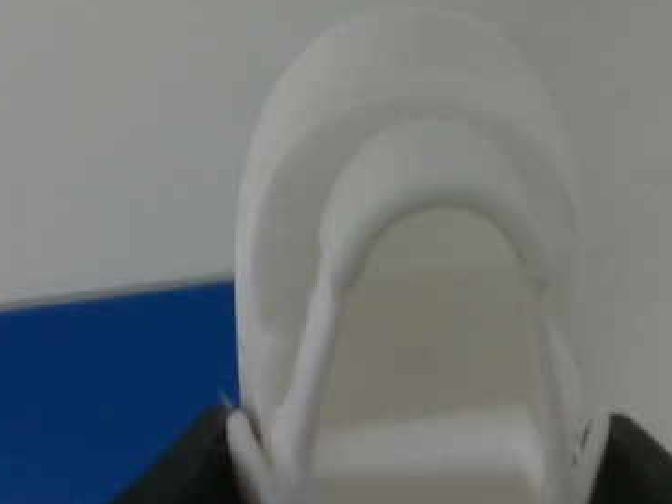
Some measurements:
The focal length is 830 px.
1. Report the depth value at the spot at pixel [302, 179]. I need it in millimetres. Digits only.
165
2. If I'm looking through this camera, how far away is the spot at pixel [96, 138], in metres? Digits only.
0.176
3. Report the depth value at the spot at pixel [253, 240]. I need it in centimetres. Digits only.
16.7
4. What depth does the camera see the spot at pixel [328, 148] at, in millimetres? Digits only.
165
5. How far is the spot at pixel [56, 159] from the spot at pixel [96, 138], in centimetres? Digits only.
1.0
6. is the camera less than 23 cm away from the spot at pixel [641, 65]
Yes.
